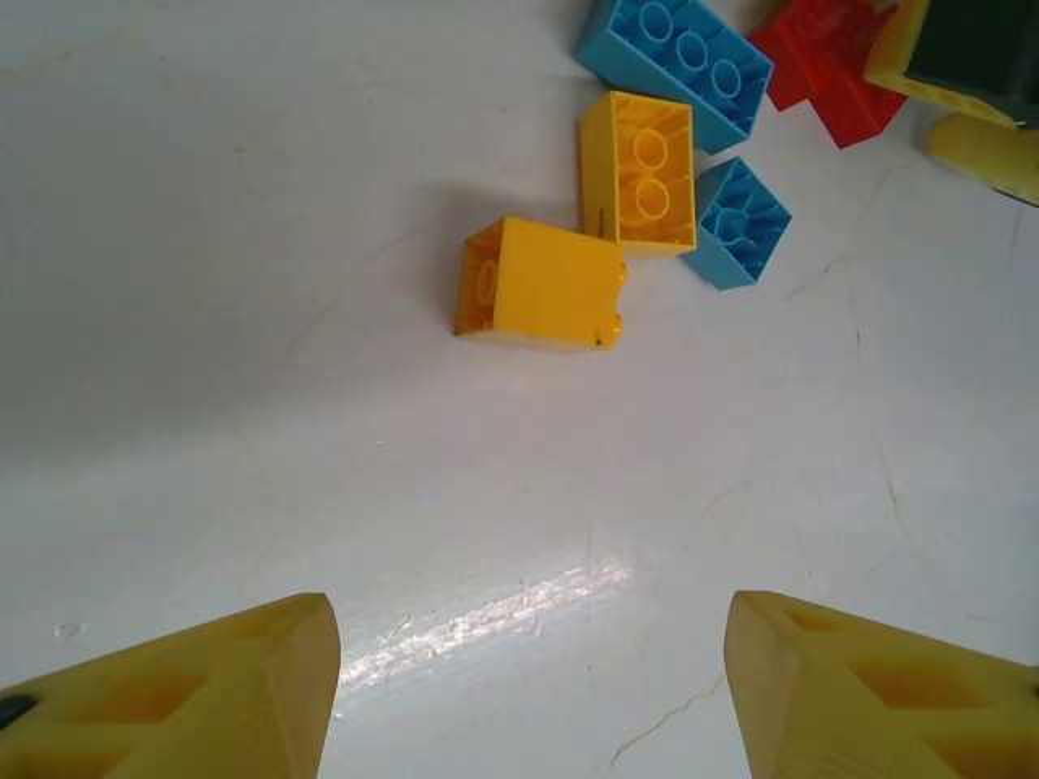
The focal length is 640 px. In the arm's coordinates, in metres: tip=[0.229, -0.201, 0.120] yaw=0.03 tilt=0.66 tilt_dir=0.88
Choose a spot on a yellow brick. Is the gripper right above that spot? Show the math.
Yellow brick: at (543, 286)
Spot straight below the gripper: (367, 518)
Error right in the image ≈ 0.042 m
Error up in the image ≈ 0.066 m
Image right, in the arm's axes = (cos(yaw), sin(yaw)) = (cos(0.03), sin(0.03)) = (1.000, 0.030)
Image up, in the arm's axes = (-sin(yaw), cos(yaw)) = (-0.030, 1.000)
Move = error right × image right + error up × image up = 0.042 × (1.000, 0.030) + 0.066 × (-0.030, 1.000) = (0.040, 0.067) m
Goal = tip + move = (0.229, -0.201) + (0.040, 0.067) = (0.269, -0.134) m
Length of the move = √(0.040² + 0.067²) = 0.078 m
Lined up (within 0.02 m)? 0.078 ≥ 0.02, so no
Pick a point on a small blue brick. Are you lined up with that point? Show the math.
Small blue brick: at (739, 219)
Spot straight below the gripper: (367, 518)
Error right in the image ≈ 0.131 m
Error up in the image ≈ 0.099 m
Image right, in the arm's axes = (cos(yaw), sin(yaw)) = (cos(0.03), sin(0.03)) = (1.000, 0.030)
Image up, in the arm's axes = (-sin(yaw), cos(yaw)) = (-0.030, 1.000)
Move = error right × image right + error up × image up = 0.131 × (1.000, 0.030) + 0.099 × (-0.030, 1.000) = (0.128, 0.103) m
Goal = tip + move = (0.229, -0.201) + (0.128, 0.103) = (0.357, -0.098) m
Length of the move = √(0.128² + 0.103²) = 0.164 m
Lined up (within 0.02 m)? 0.164 ≥ 0.02, so no
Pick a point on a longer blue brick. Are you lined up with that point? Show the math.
Longer blue brick: at (676, 57)
Spot straight below the gripper: (367, 518)
Error right in the image ≈ 0.095 m
Error up in the image ≈ 0.146 m
Image right, in the arm's axes = (cos(yaw), sin(yaw)) = (cos(0.03), sin(0.03)) = (1.000, 0.030)
Image up, in the arm's axes = (-sin(yaw), cos(yaw)) = (-0.030, 1.000)
Move = error right × image right + error up × image up = 0.095 × (1.000, 0.030) + 0.146 × (-0.030, 1.000) = (0.091, 0.149) m
Goal = tip + move = (0.229, -0.201) + (0.091, 0.149) = (0.320, -0.052) m
Length of the move = √(0.091² + 0.149²) = 0.175 m
Lined up (within 0.02 m)? 0.175 ≥ 0.02, so no
